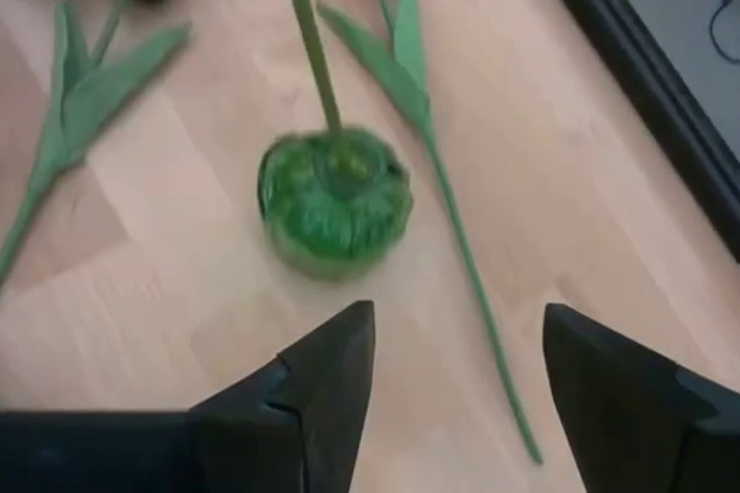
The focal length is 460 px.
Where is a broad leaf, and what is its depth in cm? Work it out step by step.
Pixel: (100, 94)
Endpoints: (99, 69), (129, 97)
Apparent size = sqrt((129 - 99)^2 + (97 - 69)^2) = 41 px
Physical size ≈ 2.0 cm
Distance = focal length * physical size / apparent size = 460 * 2.0 / 41 = 22.4 cm
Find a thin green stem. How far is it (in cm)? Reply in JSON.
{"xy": [491, 324], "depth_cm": 24.1}
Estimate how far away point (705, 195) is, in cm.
30.2
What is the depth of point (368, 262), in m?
0.200
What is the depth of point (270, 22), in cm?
25.1
